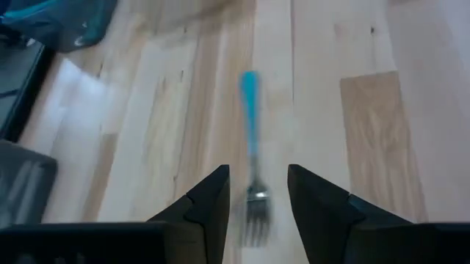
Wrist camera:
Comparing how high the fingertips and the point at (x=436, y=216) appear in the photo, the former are higher.
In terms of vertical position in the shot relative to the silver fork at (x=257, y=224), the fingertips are further up.
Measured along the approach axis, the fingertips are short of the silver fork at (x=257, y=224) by 65 mm.
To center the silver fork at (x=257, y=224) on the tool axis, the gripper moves 6 mm right and 84 mm down.
